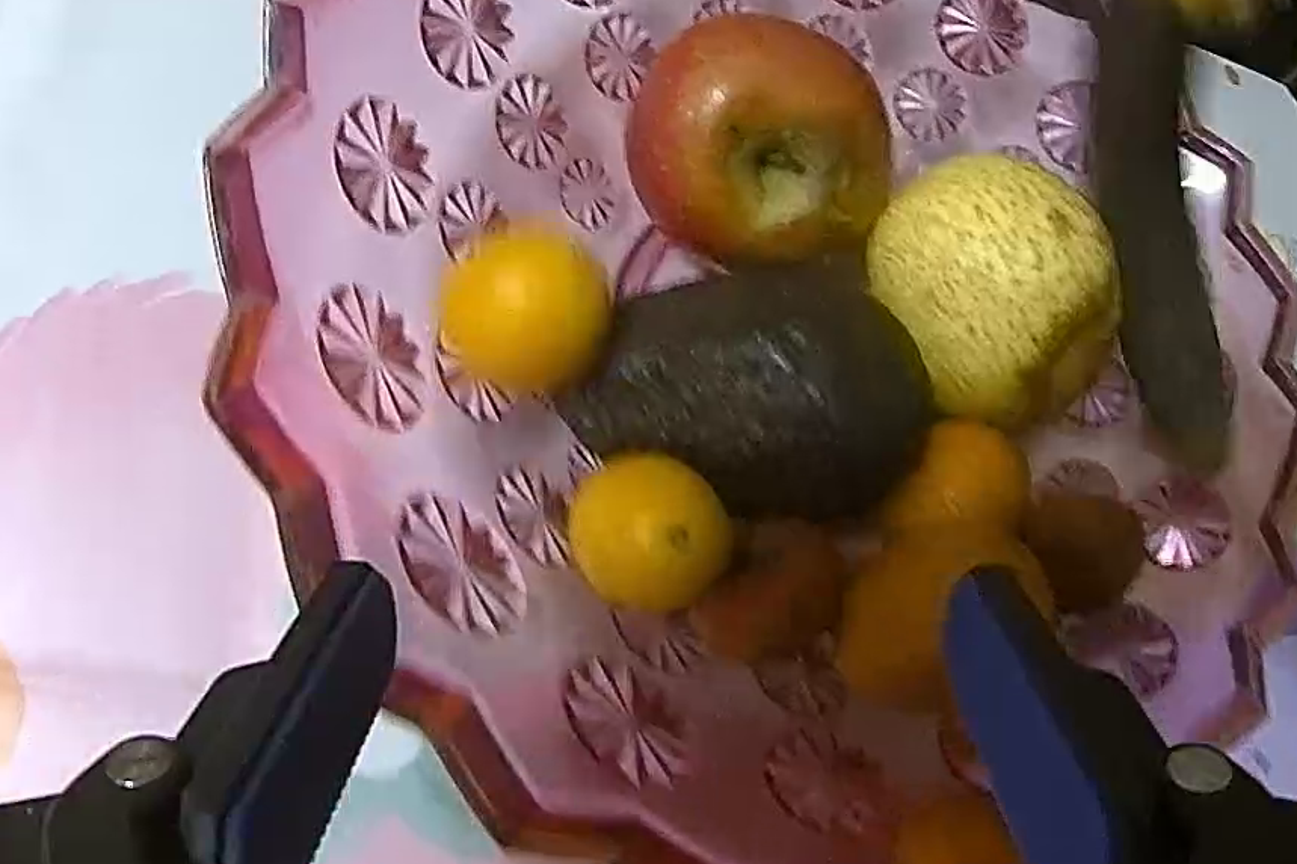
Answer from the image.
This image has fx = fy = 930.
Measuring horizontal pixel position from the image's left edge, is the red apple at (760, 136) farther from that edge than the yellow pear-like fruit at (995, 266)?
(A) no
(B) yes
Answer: (A) no
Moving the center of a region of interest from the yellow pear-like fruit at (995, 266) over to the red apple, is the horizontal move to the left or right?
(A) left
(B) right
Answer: (A) left
